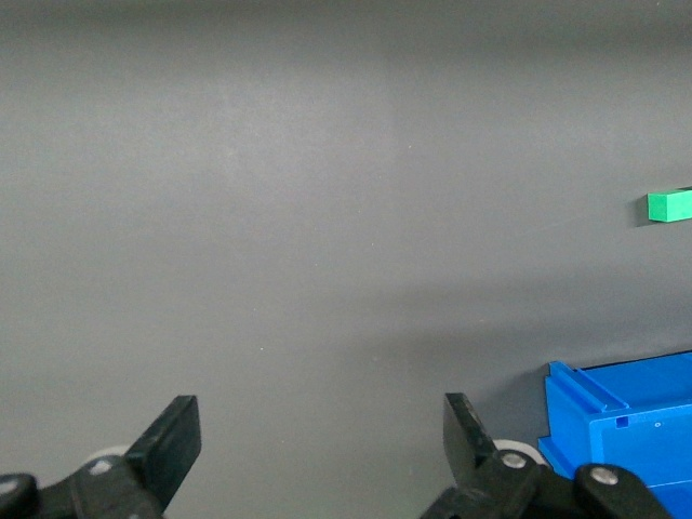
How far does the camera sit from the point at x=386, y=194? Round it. around 22 in
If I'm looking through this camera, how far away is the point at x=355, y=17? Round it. around 20 in
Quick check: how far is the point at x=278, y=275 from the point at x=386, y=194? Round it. around 7 in
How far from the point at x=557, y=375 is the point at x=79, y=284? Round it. around 26 in
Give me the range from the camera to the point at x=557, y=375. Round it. around 23 in
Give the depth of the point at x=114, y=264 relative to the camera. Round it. around 22 in
